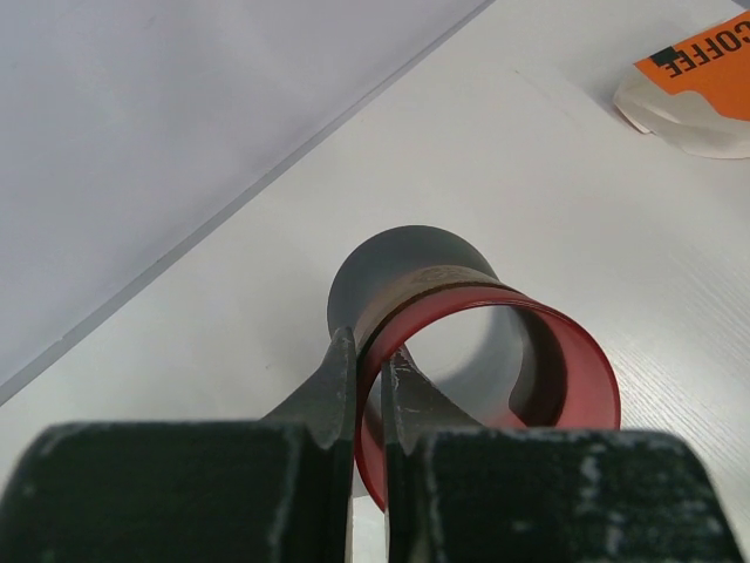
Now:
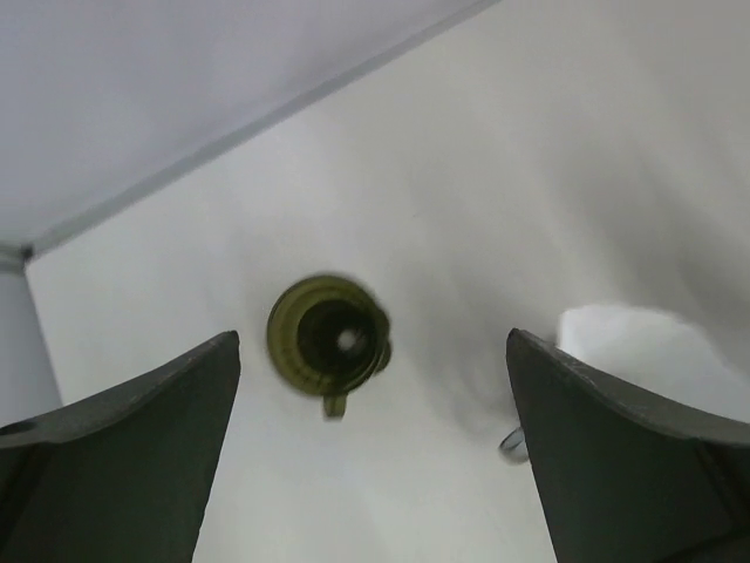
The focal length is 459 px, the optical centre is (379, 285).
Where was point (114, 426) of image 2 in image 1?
on the gripper
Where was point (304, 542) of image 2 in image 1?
out of view
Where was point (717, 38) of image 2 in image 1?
[502, 155]
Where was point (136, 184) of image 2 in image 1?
[5, 384]
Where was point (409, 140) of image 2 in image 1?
[252, 295]
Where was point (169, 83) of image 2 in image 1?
[4, 300]
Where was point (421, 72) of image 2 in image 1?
[254, 228]
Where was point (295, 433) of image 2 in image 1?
out of view
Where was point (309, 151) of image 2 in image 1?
[164, 322]
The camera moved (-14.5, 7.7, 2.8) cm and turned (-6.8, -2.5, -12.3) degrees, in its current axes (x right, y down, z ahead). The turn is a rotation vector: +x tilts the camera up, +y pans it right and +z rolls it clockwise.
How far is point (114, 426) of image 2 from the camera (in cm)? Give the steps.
Same point in image 1: it moves with the camera, so can't triangulate
Depth ≈ 7.8 cm
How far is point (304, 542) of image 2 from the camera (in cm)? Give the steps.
Same point in image 1: out of view, so can't triangulate
Depth ≈ 43.8 cm
